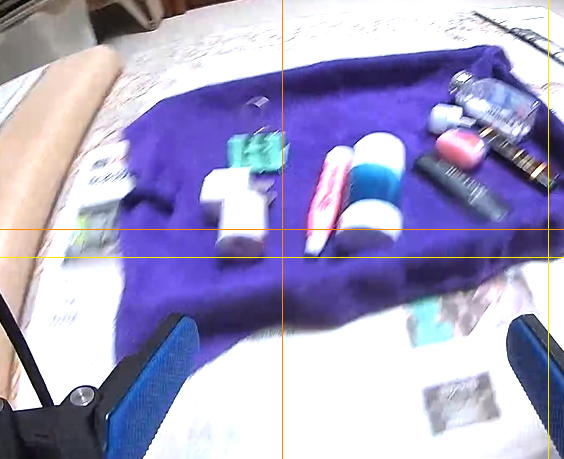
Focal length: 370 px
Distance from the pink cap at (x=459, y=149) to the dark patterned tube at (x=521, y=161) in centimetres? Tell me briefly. Roughly 5.8 cm.
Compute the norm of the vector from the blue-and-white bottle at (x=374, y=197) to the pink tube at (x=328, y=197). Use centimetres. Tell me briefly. That's roughly 3.9 cm.
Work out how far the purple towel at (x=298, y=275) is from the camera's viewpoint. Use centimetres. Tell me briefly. Roughly 18.6 cm.
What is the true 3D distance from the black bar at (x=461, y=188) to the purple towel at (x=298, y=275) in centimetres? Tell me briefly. Estimated: 13.1 cm.
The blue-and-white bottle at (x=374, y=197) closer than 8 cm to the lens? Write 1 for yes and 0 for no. 0
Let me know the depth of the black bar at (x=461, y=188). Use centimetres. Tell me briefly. Looks like 23.0 cm.
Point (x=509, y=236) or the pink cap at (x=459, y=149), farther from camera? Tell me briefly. The pink cap at (x=459, y=149), I'd say.
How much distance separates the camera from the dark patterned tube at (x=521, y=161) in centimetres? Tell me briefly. Close to 23.6 cm.
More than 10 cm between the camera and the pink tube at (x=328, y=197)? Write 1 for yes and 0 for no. 1
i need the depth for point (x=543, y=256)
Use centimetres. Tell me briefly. Looks like 19.7 cm.
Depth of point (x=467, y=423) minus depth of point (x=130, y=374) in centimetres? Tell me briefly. Approximately 7.4 cm.
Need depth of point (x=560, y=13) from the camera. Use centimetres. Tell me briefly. Point (x=560, y=13) sits about 143.8 cm away.
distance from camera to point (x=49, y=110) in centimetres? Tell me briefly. 34.7 cm.
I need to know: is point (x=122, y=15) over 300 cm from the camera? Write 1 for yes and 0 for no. 0
